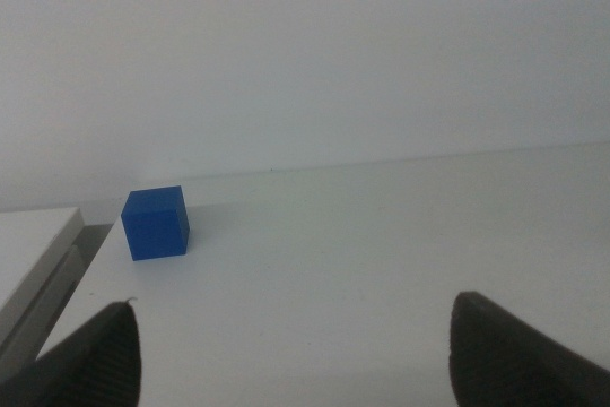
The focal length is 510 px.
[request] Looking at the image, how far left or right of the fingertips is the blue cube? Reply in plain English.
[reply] Around 114 millimetres left.
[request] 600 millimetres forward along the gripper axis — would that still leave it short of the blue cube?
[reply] No.
